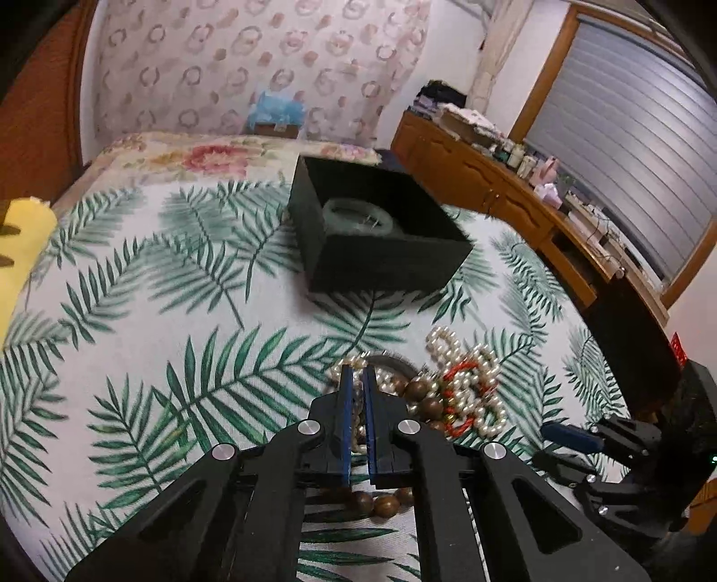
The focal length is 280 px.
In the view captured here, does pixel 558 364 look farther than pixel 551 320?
No

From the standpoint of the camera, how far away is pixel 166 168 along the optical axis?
0.72m

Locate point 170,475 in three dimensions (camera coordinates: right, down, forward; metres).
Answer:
(-0.094, 0.086, 0.094)

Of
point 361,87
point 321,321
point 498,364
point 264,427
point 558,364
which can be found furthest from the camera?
point 361,87

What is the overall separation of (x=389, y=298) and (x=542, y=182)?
1601 millimetres

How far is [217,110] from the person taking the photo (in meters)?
1.34

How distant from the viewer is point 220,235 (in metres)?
0.21

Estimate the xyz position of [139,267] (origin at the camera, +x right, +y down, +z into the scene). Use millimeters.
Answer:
(-169, -28, 162)

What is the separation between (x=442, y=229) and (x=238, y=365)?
0.21 meters

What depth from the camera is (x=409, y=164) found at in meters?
1.91

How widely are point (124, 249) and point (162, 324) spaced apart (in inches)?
3.68

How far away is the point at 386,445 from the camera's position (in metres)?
0.07

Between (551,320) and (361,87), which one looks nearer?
(551,320)

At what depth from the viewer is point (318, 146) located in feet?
3.85

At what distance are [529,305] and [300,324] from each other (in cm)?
28.1

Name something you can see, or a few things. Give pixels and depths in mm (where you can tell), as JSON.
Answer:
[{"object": "black open box", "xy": [377, 233]}, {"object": "pale green bangle", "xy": [359, 217]}, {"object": "yellow cloth", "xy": [23, 251]}, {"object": "wooden cabinet", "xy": [516, 179], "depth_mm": 1256}]

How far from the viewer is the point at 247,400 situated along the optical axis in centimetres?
13.8

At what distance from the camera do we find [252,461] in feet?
0.22
